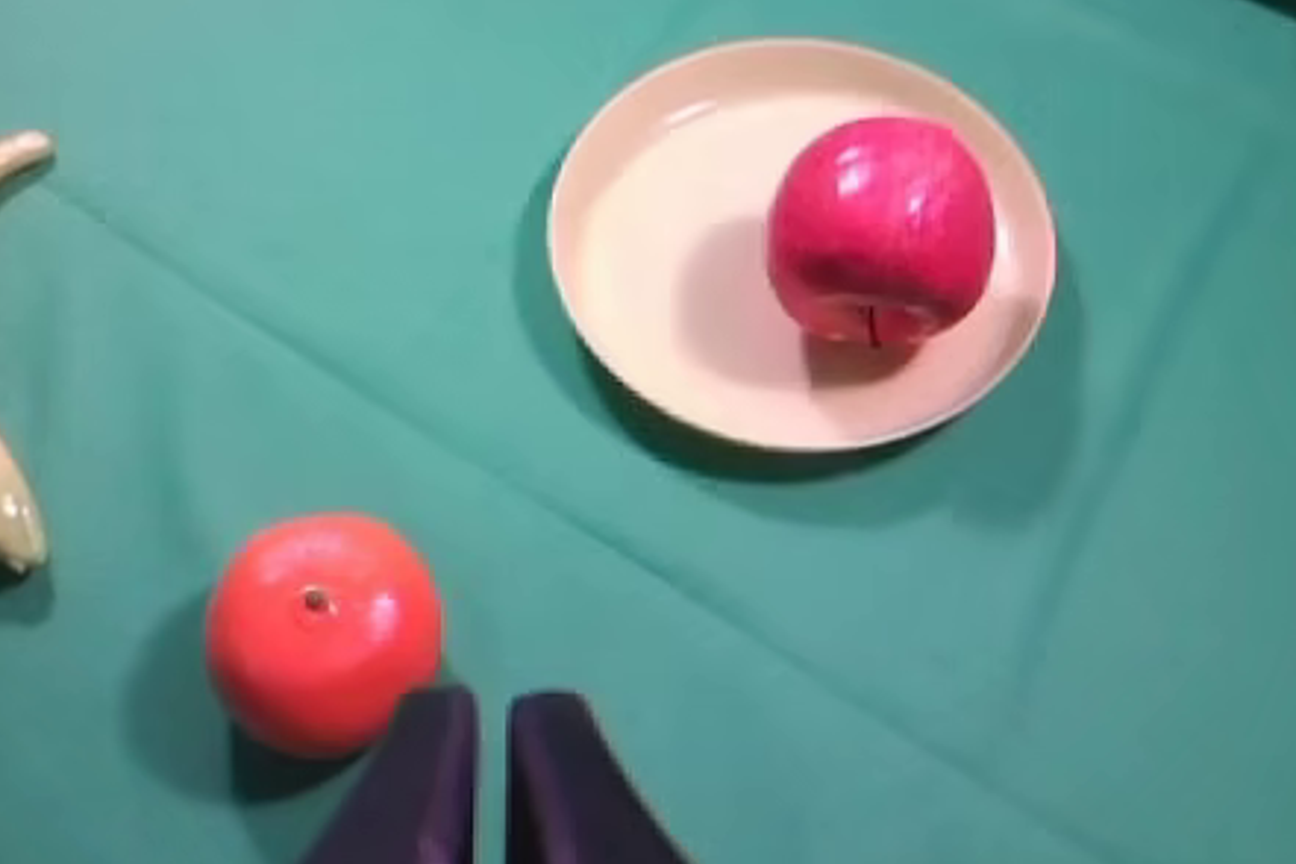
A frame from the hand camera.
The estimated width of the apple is 7.0 cm.
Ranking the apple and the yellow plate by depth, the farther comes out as the yellow plate.
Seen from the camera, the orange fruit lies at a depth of 40.5 cm.
